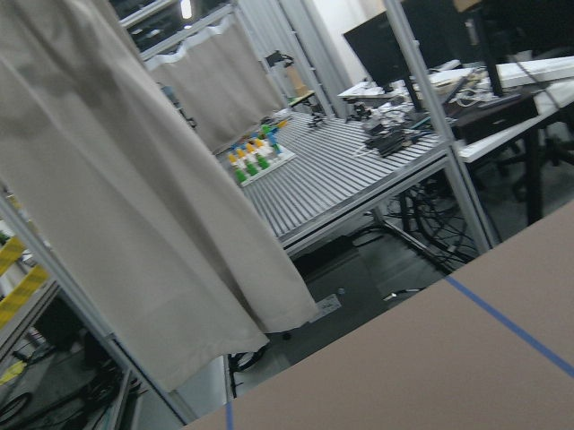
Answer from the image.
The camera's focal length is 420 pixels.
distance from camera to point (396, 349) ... 57.8 cm.
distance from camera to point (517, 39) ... 136.4 cm.
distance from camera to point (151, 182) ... 111.3 cm.
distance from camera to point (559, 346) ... 45.8 cm.
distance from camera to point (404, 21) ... 113.2 cm.
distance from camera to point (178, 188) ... 112.4 cm.
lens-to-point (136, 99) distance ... 103.5 cm.
